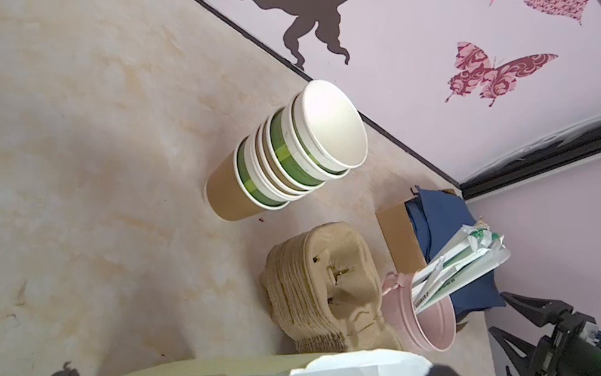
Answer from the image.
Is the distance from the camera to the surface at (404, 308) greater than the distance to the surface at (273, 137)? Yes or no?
yes
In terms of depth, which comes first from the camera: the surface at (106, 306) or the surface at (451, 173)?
the surface at (106, 306)
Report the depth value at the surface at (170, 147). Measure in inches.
18.9 inches
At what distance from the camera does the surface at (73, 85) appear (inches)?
16.4 inches
